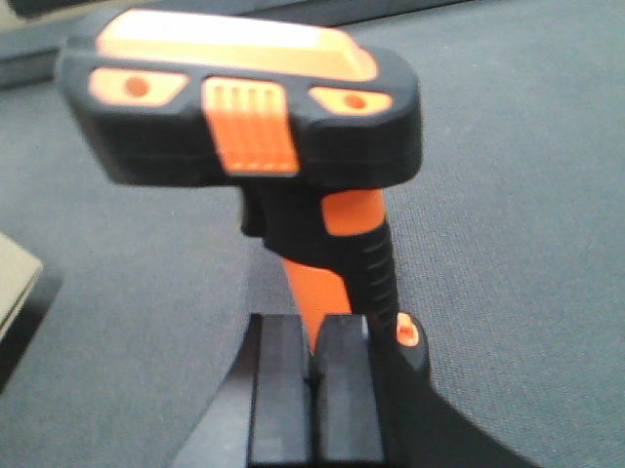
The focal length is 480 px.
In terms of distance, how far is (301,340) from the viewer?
0.096 metres

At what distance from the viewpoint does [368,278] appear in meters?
0.189

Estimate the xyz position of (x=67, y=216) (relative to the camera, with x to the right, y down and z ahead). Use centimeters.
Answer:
(-20.9, -0.2, 41.7)

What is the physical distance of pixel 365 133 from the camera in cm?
13.4

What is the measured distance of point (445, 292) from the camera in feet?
0.917

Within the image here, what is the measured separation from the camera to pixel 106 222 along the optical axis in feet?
1.311

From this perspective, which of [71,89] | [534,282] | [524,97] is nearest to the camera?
[71,89]

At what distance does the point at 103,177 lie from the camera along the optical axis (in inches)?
18.12

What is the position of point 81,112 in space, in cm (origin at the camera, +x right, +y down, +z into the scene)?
(-5.9, -2.7, 12.4)

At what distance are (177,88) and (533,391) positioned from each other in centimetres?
20.3

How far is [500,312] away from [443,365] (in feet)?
0.151

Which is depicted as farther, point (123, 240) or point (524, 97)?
point (524, 97)

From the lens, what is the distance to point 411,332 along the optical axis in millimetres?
231

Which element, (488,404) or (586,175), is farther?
(586,175)

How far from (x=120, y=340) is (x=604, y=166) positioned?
34.3 centimetres

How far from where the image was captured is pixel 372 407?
0.080 metres

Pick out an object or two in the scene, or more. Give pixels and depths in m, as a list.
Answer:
- gun (322, 195): 0.163 m
